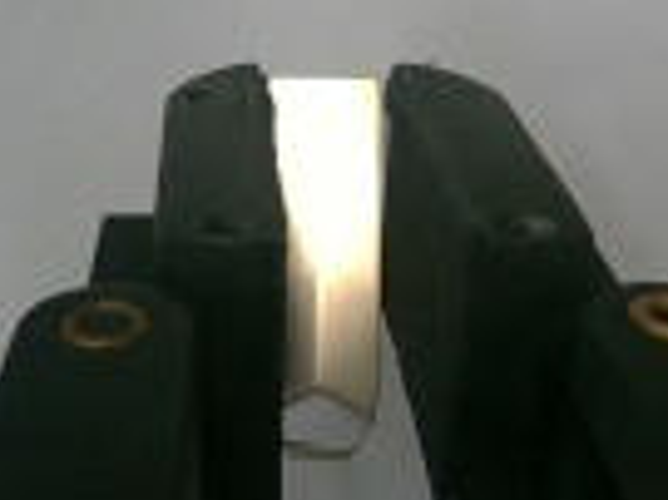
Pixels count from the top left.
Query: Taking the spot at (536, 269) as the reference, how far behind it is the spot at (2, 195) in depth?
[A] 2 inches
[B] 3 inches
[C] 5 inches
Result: B
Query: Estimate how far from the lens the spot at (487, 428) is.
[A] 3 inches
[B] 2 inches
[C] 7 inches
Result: A
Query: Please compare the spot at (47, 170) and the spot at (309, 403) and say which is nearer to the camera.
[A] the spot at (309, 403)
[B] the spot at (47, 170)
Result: A
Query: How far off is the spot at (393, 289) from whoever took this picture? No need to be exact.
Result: 4 inches
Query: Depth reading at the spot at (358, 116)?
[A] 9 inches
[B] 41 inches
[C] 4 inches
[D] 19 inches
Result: C
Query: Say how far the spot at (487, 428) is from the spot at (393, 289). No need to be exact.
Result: 1 inch
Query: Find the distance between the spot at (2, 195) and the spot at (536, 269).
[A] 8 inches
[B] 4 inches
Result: B
